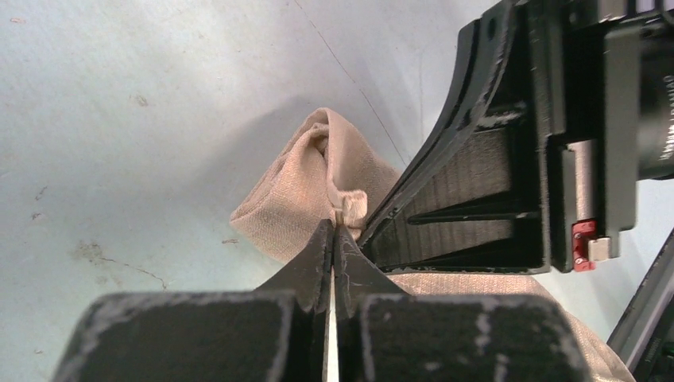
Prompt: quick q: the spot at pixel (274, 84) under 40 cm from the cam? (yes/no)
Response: yes

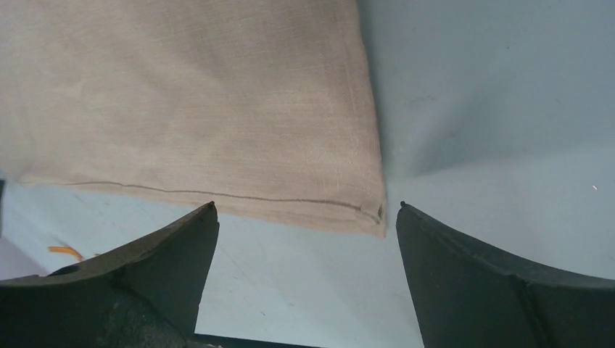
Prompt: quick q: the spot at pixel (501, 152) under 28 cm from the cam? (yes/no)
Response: yes

